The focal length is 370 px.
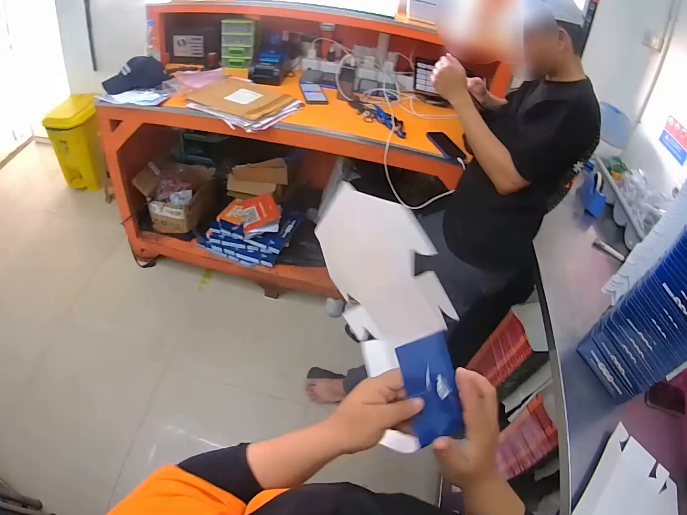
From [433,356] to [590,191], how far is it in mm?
1143

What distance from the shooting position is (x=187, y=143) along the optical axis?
1787mm

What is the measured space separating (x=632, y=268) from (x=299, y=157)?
4.833ft

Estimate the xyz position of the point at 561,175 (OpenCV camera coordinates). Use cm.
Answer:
(55.4, -19.5, 79.7)

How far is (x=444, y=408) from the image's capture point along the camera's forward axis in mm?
349

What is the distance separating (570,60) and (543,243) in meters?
0.497

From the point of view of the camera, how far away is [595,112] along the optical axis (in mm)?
724

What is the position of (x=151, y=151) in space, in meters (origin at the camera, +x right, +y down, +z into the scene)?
(-0.921, -0.501, 1.551)

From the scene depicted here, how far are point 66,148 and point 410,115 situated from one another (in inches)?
85.89

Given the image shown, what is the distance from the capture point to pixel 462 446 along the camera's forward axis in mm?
305

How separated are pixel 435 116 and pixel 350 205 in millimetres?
999

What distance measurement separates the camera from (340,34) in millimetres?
1372

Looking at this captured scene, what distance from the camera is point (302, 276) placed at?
5.555 ft

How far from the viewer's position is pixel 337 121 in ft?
3.732

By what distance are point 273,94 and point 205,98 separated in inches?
9.31

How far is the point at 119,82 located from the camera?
3.614ft

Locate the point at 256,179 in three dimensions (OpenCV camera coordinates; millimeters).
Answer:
(-432, -390, 1782)

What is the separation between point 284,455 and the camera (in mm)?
316
